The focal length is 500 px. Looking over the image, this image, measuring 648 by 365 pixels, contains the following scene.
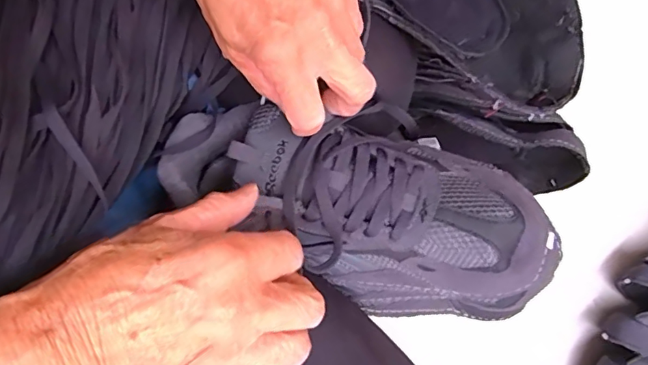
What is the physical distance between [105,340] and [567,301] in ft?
2.251

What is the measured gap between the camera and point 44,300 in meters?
0.200

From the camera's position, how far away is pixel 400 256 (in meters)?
0.315

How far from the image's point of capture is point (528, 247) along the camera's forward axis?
29.7 cm

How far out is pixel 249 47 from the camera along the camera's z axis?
25.4 cm

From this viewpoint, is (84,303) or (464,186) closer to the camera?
(84,303)

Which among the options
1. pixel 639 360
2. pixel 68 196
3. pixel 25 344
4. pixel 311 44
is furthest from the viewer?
pixel 639 360

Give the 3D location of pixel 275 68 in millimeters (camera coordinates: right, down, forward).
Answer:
(-25, -57, 251)

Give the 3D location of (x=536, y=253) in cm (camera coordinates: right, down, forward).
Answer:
(12.9, 4.3, 30.3)

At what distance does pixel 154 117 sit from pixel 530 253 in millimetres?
247

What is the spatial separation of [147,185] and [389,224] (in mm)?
214

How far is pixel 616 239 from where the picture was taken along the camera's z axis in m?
0.711

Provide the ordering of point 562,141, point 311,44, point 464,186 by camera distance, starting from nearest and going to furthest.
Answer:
point 311,44, point 464,186, point 562,141

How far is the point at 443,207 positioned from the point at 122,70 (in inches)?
8.18

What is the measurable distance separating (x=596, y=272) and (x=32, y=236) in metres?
0.706

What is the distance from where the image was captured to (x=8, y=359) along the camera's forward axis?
18.5 centimetres

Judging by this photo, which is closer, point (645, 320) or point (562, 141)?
point (562, 141)

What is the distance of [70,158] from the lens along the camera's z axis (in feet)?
0.896

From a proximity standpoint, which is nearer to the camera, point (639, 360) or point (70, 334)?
point (70, 334)

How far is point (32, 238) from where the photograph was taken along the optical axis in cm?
26.0

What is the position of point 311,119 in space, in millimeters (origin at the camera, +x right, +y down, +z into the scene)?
(-7, -34, 271)

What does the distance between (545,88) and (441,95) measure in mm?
140

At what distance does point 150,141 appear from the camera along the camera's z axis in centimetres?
31.7
